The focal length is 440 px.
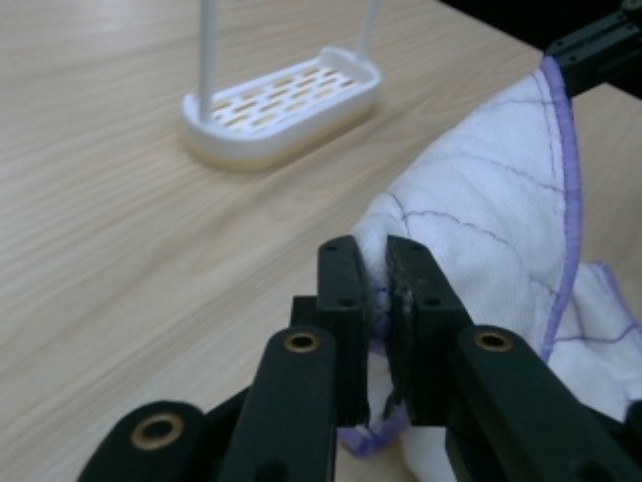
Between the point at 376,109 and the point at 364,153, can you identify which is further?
the point at 376,109

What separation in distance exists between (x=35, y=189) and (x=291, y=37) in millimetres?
275

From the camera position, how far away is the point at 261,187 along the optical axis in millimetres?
263

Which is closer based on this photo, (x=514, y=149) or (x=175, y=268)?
(x=514, y=149)

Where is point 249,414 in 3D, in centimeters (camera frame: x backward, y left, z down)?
(-5.5, 0.9, 2.2)

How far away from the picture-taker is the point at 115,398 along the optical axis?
0.17 m

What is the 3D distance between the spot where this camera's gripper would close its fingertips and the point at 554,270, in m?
0.09

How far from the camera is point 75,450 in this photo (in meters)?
0.15

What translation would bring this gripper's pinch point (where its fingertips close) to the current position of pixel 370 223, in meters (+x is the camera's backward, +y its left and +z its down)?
(-0.013, -0.001, -0.012)

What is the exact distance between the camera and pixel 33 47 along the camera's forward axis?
0.32 meters

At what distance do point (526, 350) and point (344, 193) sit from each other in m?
0.21

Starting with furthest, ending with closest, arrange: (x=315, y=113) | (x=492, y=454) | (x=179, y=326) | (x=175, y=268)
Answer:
(x=315, y=113) → (x=175, y=268) → (x=179, y=326) → (x=492, y=454)

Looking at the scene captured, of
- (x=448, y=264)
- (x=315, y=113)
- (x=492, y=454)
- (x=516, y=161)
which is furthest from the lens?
(x=315, y=113)

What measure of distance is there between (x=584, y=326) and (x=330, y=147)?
19.0cm

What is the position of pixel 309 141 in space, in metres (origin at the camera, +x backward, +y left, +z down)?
(-0.295, 0.007, -0.067)

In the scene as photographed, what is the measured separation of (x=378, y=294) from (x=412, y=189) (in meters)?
0.06

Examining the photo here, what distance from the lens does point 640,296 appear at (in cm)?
26.0

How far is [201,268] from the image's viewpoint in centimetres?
21.6

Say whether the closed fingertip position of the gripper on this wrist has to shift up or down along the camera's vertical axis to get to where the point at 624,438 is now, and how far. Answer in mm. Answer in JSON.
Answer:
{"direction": "down", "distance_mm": 19}

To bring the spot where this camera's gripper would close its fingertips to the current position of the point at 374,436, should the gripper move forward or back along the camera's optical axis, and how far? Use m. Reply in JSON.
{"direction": "forward", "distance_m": 0.056}

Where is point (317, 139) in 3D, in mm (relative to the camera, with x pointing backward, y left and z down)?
(-302, 2, -70)

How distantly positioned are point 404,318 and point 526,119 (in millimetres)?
140

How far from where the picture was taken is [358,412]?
0.08 metres

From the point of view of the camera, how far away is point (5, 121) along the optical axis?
260mm

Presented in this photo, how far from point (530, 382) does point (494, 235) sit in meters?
0.09

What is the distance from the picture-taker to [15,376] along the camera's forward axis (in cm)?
16.7

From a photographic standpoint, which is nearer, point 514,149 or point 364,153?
point 514,149
